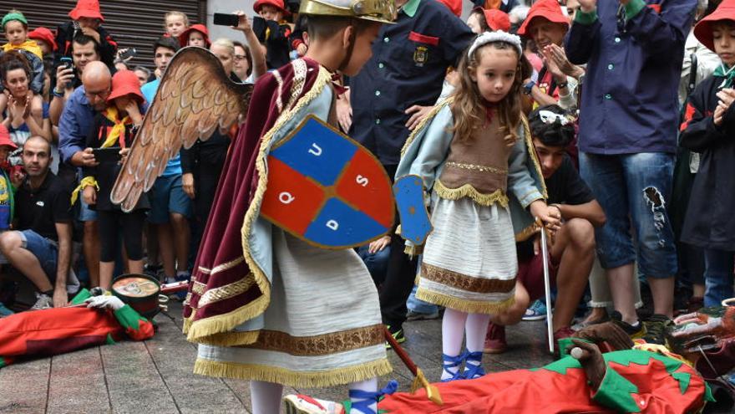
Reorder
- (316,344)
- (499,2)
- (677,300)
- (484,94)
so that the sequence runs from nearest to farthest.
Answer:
(316,344), (484,94), (677,300), (499,2)

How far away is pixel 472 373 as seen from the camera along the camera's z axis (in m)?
4.78

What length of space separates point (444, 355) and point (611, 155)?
185 centimetres

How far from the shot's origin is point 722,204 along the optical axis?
549cm

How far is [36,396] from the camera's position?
15.8ft

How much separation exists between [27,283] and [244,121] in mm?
4962

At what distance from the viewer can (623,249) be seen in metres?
5.92

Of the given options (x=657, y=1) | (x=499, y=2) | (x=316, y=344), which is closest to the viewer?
(x=316, y=344)

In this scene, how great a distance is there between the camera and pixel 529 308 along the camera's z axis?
673cm

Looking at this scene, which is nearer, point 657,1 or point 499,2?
point 657,1

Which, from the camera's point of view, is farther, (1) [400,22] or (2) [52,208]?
(2) [52,208]

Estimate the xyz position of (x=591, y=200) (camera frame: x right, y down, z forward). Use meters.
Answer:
(1.37, -0.04, 5.70)

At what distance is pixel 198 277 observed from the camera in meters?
3.37

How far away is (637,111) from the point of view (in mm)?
5684

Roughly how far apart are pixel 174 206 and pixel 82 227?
81cm

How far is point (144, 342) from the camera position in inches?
242

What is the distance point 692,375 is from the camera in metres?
4.15

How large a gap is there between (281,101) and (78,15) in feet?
22.7

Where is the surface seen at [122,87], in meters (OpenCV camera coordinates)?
(-1.92, -0.94, 7.34)

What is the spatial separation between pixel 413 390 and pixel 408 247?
4.12 feet

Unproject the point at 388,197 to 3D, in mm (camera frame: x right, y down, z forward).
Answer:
(73, -32, 3211)

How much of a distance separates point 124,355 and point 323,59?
122 inches

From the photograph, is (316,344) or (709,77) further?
(709,77)
